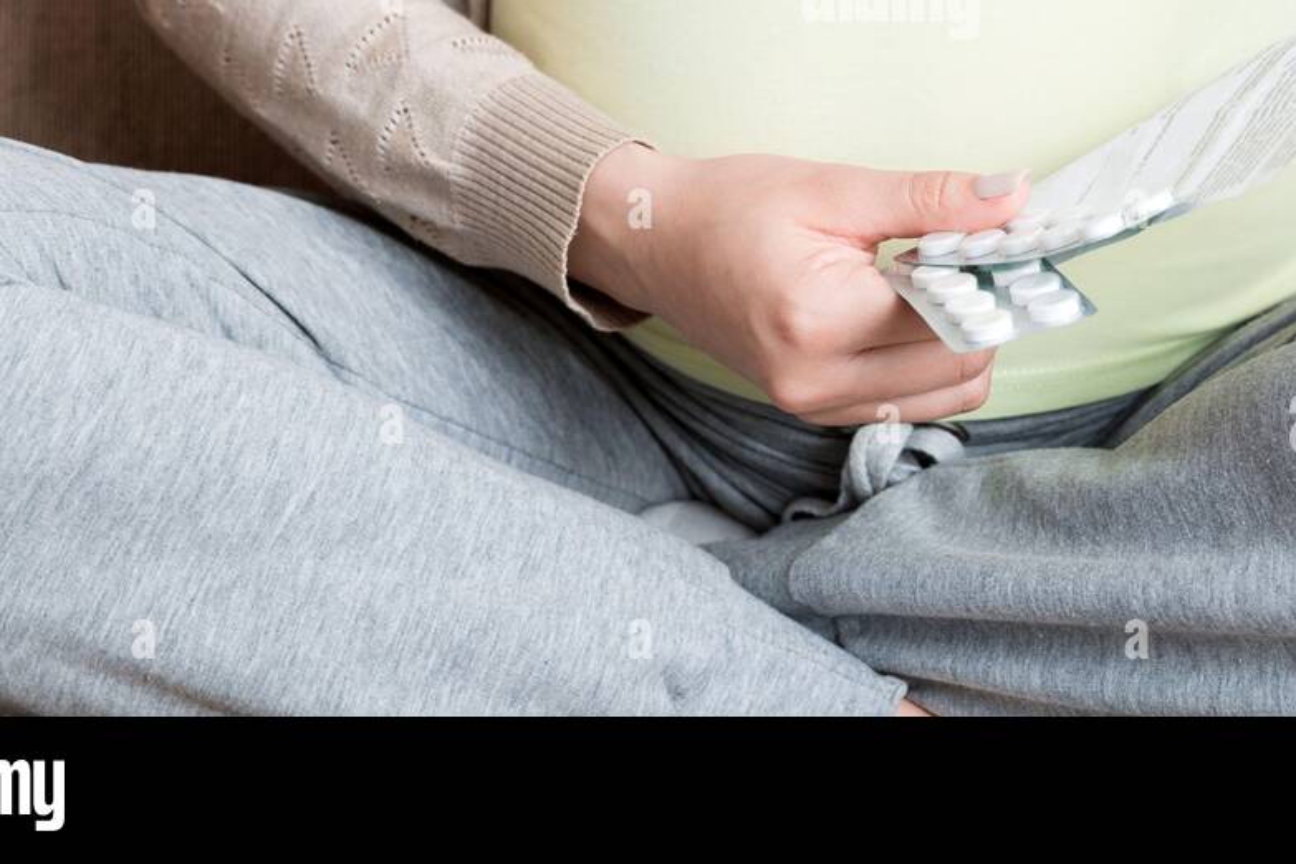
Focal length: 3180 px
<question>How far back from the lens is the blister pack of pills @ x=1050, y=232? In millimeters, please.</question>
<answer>956 millimeters</answer>
